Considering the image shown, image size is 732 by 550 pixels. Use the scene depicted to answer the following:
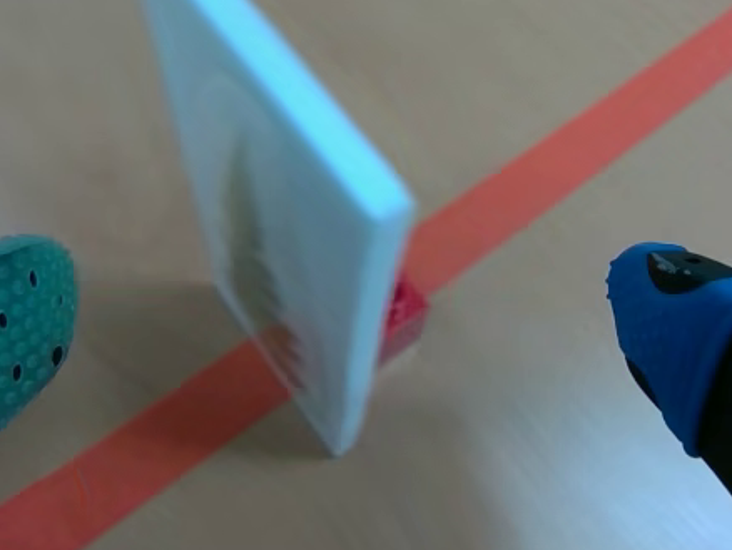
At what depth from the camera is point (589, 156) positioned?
20.7cm

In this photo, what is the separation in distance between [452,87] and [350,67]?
0.036m

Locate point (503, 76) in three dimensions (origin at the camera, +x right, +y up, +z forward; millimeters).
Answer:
(48, 69, 221)

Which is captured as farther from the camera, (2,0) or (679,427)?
(2,0)

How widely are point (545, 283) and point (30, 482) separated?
5.66 inches

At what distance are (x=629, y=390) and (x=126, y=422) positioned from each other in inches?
5.19

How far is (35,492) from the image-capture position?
0.538 ft

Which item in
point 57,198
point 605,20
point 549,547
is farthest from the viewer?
point 605,20

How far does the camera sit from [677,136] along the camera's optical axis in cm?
21.0

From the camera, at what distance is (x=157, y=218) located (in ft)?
0.649

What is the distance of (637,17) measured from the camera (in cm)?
23.4

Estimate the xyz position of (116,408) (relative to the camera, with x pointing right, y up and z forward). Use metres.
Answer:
(-0.064, -0.034, 0.173)

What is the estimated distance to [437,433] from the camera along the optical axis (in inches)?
6.64

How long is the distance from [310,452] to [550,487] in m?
0.061

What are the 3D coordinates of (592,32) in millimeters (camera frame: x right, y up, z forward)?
(83, 89, 231)

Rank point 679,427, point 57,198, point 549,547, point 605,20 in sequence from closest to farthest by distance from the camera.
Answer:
point 679,427, point 549,547, point 57,198, point 605,20

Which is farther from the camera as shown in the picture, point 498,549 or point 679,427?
point 498,549

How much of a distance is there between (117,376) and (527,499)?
0.110 metres

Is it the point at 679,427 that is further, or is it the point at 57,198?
the point at 57,198

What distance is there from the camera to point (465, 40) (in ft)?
0.751

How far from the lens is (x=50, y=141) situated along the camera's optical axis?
0.691 feet

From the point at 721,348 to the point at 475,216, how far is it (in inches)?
4.64

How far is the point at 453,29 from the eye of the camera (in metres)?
0.231
